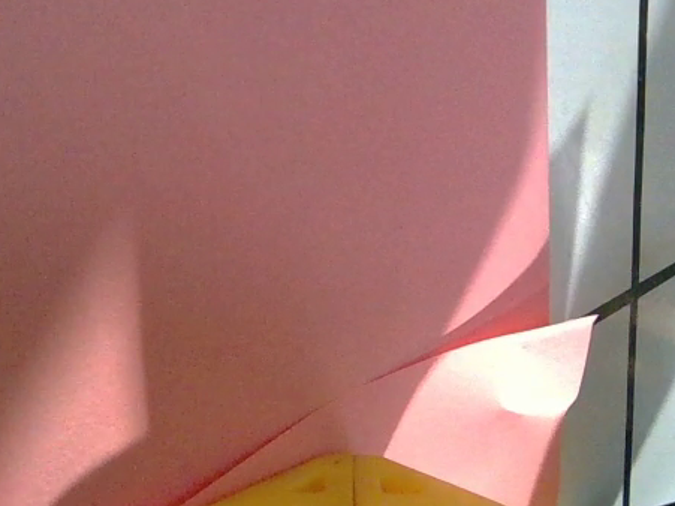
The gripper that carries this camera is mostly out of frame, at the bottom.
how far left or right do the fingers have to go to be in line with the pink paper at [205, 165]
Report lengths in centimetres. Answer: left 1.7 cm
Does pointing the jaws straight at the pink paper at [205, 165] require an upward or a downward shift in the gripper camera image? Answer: up
